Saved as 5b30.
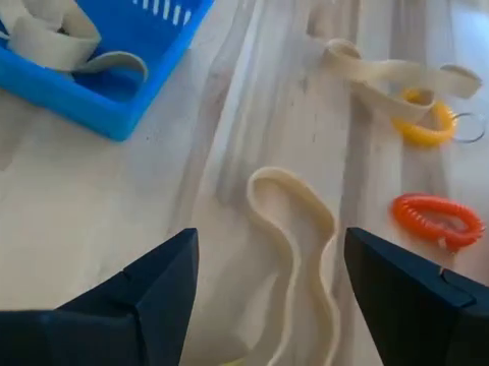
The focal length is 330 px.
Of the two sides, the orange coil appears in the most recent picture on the right.
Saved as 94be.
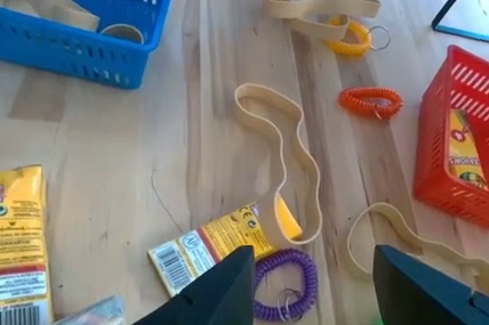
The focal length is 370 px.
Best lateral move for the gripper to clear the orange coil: left.
